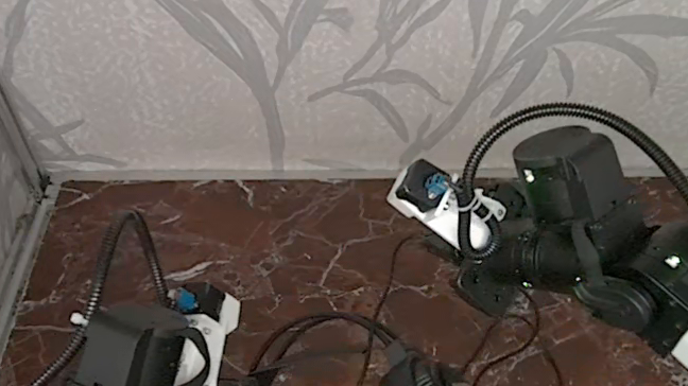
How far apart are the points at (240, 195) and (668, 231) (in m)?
0.81
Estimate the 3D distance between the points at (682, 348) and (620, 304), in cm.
4.8
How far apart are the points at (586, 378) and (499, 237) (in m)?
0.46
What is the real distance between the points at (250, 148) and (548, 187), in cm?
77.7
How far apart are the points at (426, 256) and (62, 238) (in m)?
0.54
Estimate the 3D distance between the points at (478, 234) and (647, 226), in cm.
13.1
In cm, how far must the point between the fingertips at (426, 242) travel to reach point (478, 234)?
11.2
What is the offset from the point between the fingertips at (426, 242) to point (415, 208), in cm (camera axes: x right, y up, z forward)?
-1.6, 2.6, -11.4
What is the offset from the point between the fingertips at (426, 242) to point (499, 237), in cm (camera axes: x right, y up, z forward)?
5.1, 0.4, -10.9
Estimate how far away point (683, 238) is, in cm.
51.7
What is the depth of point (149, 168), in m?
1.26
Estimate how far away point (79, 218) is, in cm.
119.1
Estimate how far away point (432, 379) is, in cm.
61.1
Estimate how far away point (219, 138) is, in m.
1.22
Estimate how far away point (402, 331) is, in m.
1.05
